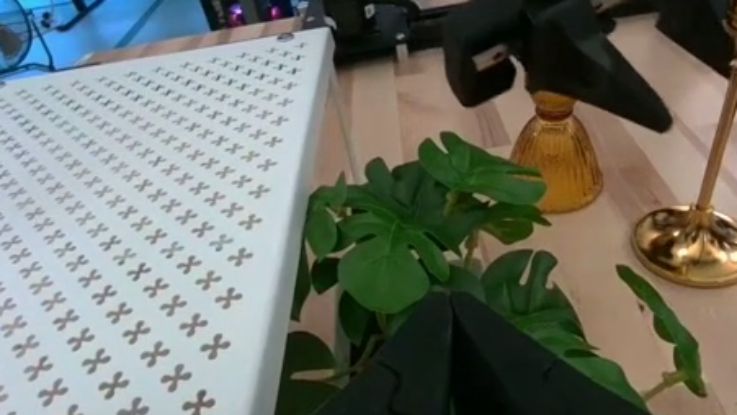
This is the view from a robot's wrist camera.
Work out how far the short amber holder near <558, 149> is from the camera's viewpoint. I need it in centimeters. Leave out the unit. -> 36.1
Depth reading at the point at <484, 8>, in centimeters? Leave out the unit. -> 28.6
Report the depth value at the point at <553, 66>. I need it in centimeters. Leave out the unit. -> 26.4
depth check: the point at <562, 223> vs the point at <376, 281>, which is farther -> point at <562, 223>
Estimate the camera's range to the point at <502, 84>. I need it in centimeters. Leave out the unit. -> 28.9
